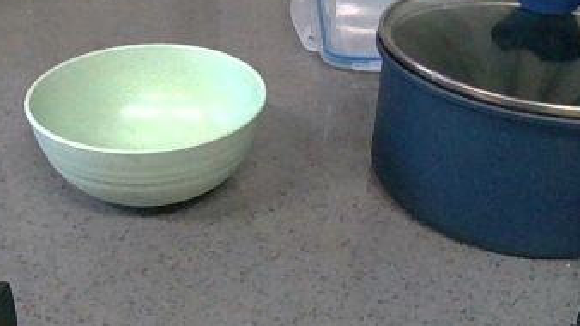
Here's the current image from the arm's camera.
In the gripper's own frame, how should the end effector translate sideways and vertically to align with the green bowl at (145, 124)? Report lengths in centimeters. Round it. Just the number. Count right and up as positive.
[-6, -14]
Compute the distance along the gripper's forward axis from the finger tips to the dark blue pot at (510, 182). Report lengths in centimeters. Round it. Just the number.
20
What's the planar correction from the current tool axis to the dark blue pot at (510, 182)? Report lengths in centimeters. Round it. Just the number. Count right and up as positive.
[13, -11]
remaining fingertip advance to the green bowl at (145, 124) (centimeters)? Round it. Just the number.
31
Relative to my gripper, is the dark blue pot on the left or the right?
right
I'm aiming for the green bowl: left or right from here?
left
